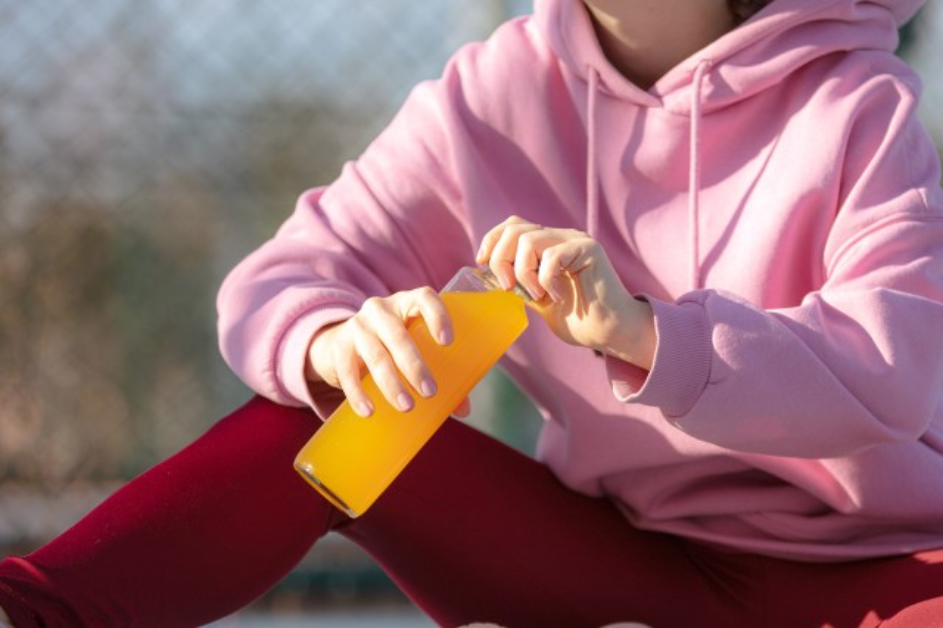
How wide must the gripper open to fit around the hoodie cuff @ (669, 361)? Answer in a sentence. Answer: A gripper closing on the hoodie cuff @ (669, 361) needs an opening of about 9 centimeters.
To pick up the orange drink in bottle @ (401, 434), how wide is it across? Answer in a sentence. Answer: From the image, the width of the orange drink in bottle @ (401, 434) is estimated at 7 centimeters.
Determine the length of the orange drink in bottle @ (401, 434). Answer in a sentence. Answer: The actual length of the orange drink in bottle @ (401, 434) is close to 21 centimeters.
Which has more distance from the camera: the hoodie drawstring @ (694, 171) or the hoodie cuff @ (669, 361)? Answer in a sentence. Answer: Of the hoodie cuff @ (669, 361) and the hoodie drawstring @ (694, 171), the camera is farther from the hoodie drawstring.
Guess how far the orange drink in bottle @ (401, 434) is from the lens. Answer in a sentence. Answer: The distance between the lens and the orange drink in bottle @ (401, 434) is 168 centimeters.
